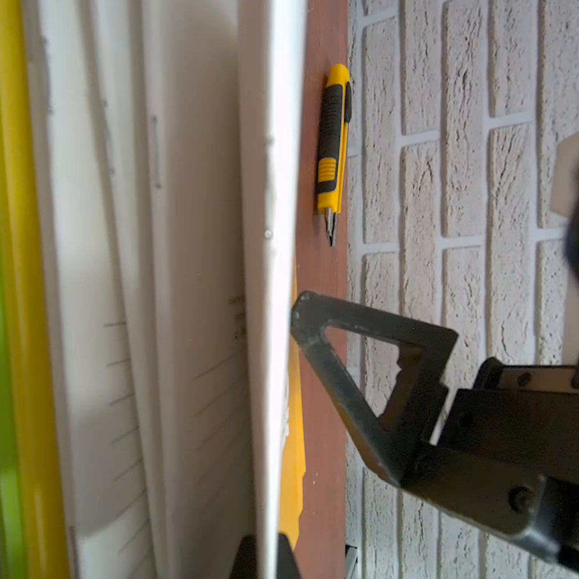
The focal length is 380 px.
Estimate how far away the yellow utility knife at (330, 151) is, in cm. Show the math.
True size ≈ 12.9 cm
Edges: (324, 219), (340, 63)
Size in the image = √((340 - 324)² + (219 - 63)²) = 157 px
Distance = focal length · true size / size in the image = 380 · 12.9 / 157 = 31.2 cm
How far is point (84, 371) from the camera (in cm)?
8.1
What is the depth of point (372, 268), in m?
0.477
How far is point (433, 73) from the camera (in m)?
0.445
